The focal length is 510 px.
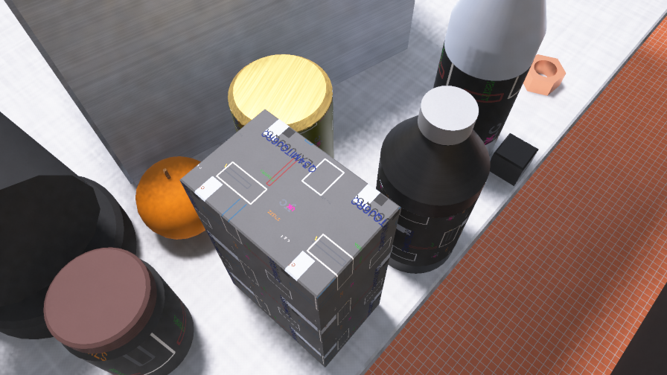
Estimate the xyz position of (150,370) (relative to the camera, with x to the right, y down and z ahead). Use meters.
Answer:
(-0.115, 0.115, 0.318)

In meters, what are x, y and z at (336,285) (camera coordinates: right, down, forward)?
(0.002, 0.045, 0.233)

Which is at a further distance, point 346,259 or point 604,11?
point 604,11

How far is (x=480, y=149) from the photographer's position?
29.1 centimetres

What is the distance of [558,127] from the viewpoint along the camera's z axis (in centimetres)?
45.0

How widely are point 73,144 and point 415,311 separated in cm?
32.5

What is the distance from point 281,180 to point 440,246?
0.466ft

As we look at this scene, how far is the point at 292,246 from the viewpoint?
231mm

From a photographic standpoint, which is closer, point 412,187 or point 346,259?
point 346,259

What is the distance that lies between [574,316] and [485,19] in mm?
1112

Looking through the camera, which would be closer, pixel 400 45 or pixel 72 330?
pixel 72 330

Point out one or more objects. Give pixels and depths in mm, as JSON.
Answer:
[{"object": "bottle", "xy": [432, 178], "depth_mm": 282}, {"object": "box", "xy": [295, 231], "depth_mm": 234}, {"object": "jar", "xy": [118, 314], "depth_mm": 271}, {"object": "nut", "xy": [547, 70], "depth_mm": 475}]

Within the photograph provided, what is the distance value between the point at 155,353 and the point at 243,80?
0.573 ft

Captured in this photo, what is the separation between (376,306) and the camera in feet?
1.201

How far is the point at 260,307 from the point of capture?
1.205ft

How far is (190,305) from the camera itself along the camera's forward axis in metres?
0.371

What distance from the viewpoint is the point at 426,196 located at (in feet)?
0.943

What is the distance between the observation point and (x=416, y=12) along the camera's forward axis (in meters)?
0.527
